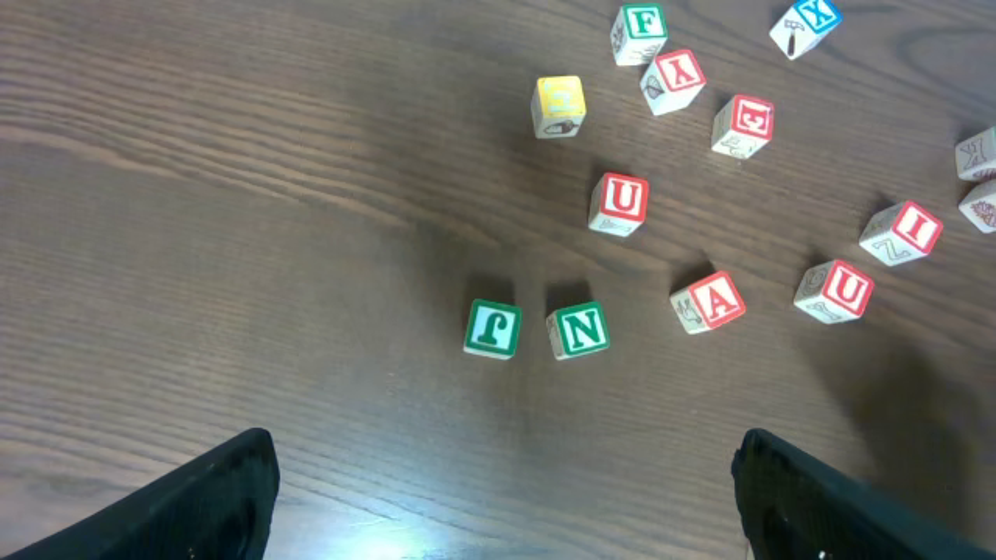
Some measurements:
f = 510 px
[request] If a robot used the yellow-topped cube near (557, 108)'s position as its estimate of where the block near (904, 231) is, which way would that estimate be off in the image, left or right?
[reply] left
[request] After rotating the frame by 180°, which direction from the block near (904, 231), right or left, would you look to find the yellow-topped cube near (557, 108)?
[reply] right
